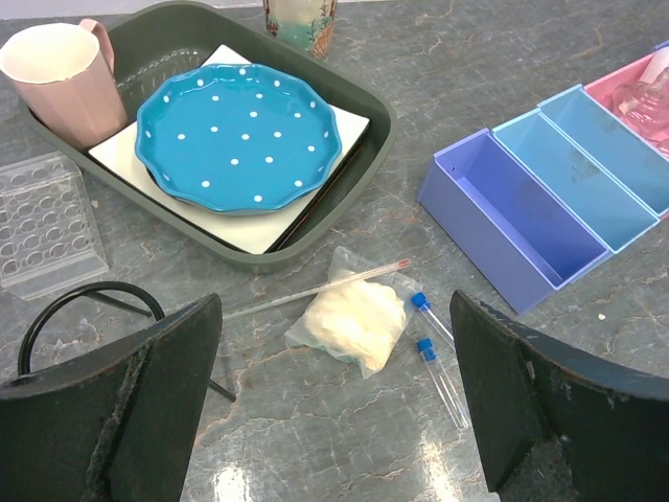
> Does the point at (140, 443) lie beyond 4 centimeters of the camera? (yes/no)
yes
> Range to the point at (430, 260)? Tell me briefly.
It's 42.8 centimeters away.
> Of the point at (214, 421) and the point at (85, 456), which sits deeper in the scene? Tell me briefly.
The farther one is the point at (214, 421).
